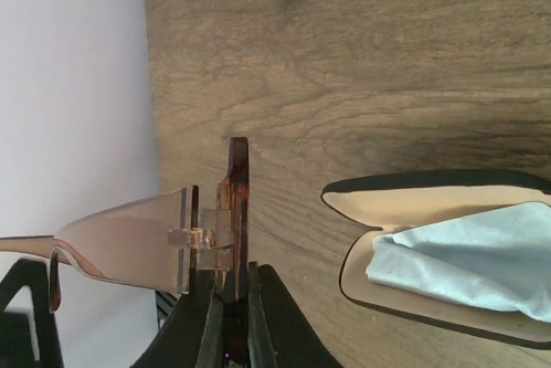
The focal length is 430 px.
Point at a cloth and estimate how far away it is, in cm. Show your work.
Location: (502, 259)
Edge pixels: (471, 305), (491, 211)
Span in pixels = sqrt((491 - 471)^2 + (305 - 211)^2) = 96 px
Physical span: about 5.7 cm
Depth = focal length * physical span / span in pixels = 430 * 5.7 / 96 = 25.5 cm
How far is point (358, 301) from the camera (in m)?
0.309
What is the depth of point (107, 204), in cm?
73.3
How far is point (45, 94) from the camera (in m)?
0.663
